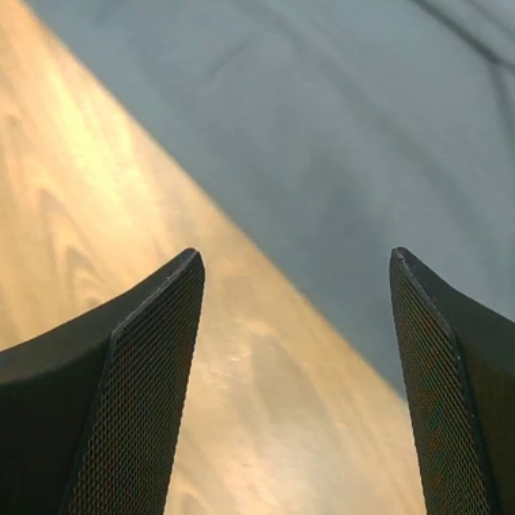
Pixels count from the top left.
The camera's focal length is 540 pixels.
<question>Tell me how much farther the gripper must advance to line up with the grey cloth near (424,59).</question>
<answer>14.5 centimetres.</answer>
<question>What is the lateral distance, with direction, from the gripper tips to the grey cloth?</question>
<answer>6.3 centimetres right.</answer>
